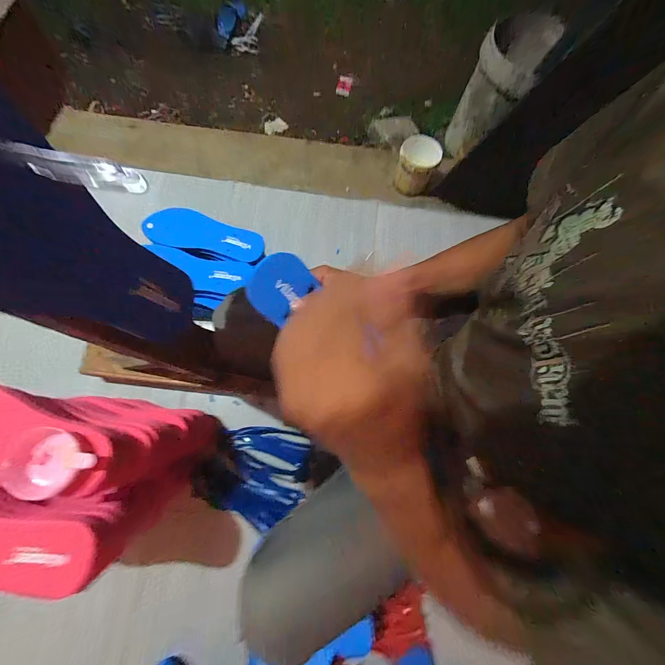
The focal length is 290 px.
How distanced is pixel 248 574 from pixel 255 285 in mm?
291

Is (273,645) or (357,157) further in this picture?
(357,157)

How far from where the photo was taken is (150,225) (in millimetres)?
603

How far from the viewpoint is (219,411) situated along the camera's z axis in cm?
63.2

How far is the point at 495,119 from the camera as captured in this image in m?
1.01

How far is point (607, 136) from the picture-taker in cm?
25.9

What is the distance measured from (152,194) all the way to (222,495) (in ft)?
2.35

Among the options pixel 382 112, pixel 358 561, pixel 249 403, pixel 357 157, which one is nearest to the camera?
pixel 358 561

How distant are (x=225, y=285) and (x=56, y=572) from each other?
1.488 feet

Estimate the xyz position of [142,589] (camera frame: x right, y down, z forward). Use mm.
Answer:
(-589, 799, 891)

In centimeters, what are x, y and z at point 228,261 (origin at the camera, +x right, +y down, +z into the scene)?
(-21.5, -14.6, 59.3)

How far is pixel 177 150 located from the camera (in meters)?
0.95

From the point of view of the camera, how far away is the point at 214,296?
0.59 metres

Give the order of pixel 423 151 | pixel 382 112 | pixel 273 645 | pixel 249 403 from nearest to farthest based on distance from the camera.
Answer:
pixel 273 645
pixel 249 403
pixel 423 151
pixel 382 112

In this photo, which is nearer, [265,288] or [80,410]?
[265,288]

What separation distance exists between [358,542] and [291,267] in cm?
31.2

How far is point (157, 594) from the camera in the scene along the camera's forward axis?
2.958 feet

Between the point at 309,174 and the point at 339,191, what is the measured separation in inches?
4.67

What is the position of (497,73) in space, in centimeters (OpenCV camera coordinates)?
(56.1, -88.3, 97.8)

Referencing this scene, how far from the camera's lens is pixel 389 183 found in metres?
1.01

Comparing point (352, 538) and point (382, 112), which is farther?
point (382, 112)

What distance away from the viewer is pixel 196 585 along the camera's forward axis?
0.97 m

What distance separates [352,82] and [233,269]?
1.23 m
